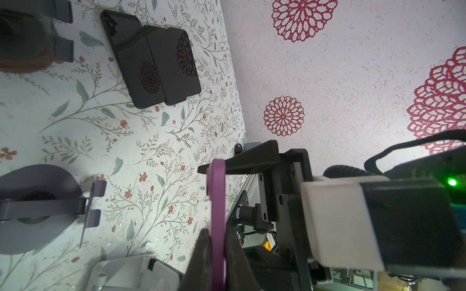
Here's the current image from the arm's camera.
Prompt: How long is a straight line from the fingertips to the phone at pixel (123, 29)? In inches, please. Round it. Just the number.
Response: 13

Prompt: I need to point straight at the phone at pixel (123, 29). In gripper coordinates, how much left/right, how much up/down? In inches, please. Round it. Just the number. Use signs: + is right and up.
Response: -6, 5

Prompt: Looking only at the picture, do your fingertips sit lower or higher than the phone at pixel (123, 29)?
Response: lower

